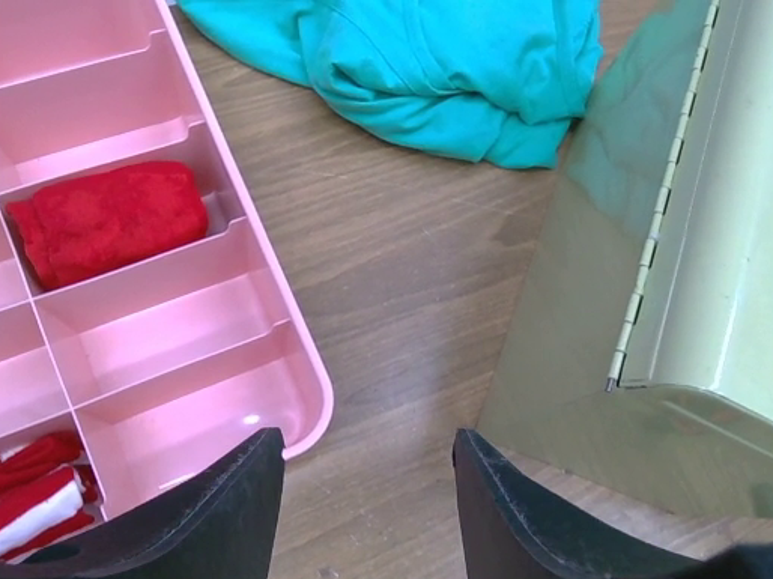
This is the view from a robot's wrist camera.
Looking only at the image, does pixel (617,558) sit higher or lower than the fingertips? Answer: Pixel (617,558) is lower in the image.
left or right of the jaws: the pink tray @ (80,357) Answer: Looks like left.
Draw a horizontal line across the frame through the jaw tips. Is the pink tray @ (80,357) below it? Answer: No.
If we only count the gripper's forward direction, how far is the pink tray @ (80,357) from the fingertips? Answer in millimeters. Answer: About 135 mm, forward only.
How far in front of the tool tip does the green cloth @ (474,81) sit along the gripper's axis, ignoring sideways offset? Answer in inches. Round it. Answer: The green cloth @ (474,81) is 12 in ahead.
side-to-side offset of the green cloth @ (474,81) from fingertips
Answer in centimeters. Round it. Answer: Looks like 6 cm to the right.
